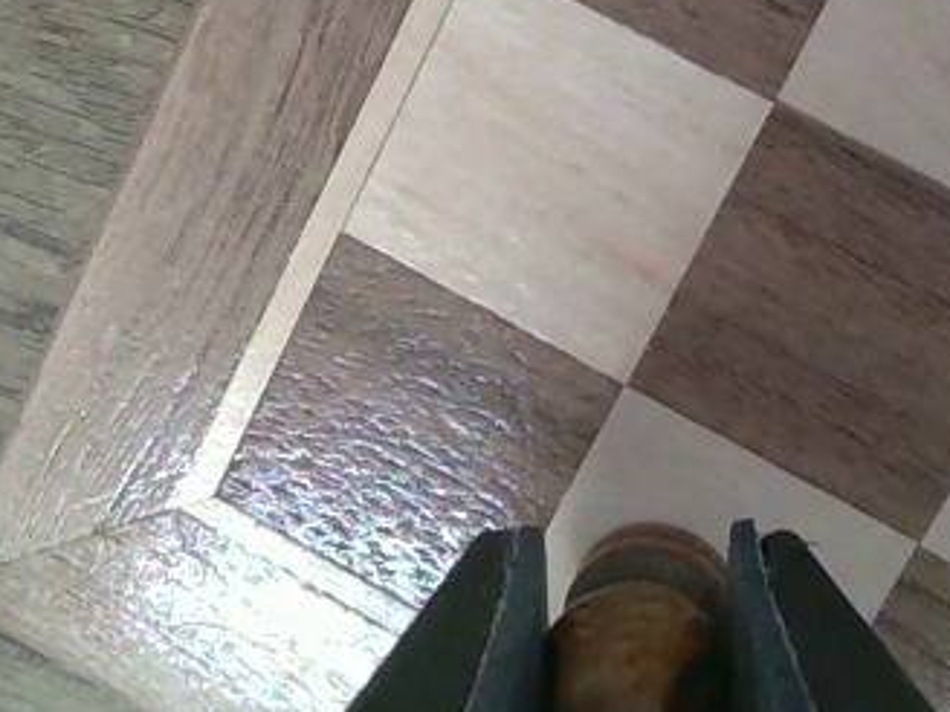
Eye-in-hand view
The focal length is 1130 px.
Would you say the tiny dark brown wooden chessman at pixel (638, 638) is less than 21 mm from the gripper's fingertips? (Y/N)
Y

